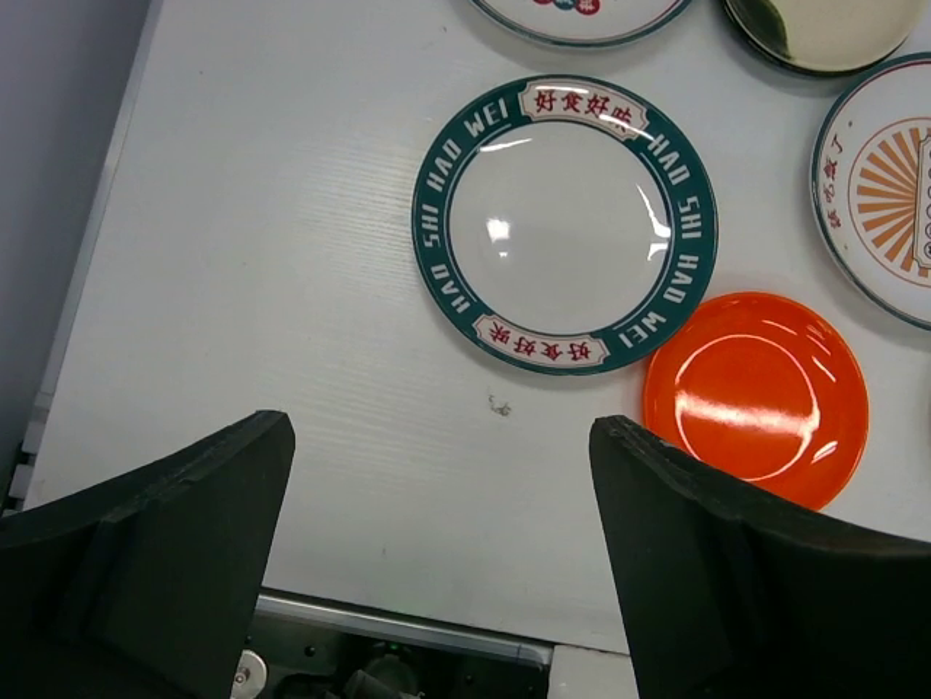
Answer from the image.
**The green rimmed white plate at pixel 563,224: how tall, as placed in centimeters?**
1.7

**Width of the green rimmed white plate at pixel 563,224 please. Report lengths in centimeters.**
19.9

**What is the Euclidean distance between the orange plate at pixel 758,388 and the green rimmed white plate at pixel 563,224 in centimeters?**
16.8

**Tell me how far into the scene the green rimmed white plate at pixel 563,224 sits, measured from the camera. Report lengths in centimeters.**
38.5

